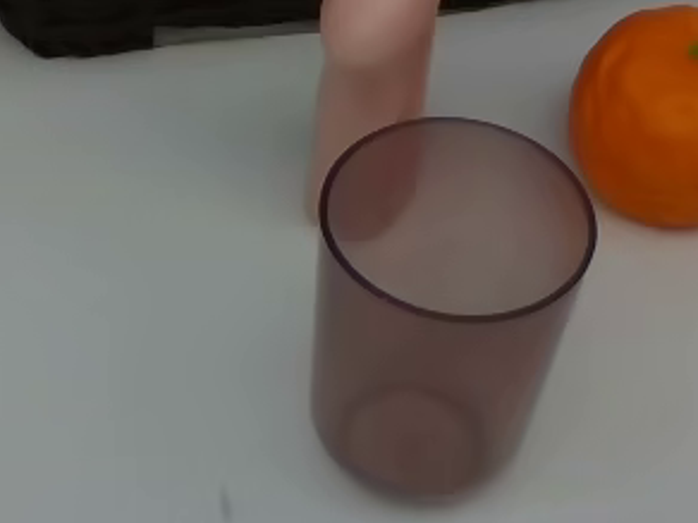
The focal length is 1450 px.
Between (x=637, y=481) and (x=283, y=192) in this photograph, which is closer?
(x=637, y=481)

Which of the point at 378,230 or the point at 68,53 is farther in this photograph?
the point at 68,53

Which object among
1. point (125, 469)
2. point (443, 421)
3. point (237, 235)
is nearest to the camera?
point (443, 421)

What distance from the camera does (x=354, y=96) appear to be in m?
0.442

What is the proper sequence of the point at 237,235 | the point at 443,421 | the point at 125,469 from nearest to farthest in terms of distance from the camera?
1. the point at 443,421
2. the point at 125,469
3. the point at 237,235

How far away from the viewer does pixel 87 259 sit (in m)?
0.468

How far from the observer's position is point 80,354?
0.444 m

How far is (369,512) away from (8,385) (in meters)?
0.116

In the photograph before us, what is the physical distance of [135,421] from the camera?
1.414 ft

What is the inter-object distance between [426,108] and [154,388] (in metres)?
0.154

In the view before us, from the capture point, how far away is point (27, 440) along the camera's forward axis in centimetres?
42.3

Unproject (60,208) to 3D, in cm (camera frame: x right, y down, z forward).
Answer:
(-9.6, -1.8, 48.1)

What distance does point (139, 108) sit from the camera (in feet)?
1.685

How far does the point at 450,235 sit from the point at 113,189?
0.144 metres

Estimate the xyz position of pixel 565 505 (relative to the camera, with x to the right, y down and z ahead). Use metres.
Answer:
(0.063, 0.072, 0.426)

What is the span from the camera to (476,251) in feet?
1.292

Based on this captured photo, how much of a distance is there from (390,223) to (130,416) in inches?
4.13

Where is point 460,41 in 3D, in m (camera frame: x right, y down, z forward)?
(0.041, -0.082, 0.550)

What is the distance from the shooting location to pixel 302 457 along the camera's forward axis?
1.406ft

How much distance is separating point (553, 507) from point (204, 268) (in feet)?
0.445

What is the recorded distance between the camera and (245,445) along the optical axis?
429mm

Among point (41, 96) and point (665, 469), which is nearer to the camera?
point (665, 469)

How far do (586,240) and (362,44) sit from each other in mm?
103
